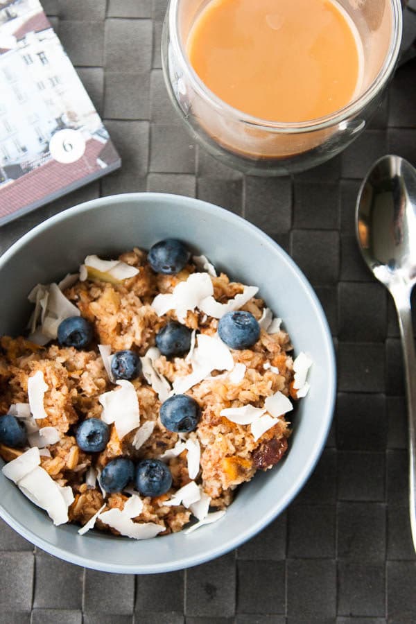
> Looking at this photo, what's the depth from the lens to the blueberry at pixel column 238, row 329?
about 38.7 cm
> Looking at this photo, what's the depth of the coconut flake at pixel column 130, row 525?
about 38.4 cm
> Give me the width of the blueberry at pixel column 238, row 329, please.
about 1.6 cm
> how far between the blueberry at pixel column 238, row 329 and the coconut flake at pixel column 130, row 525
about 8.5 cm
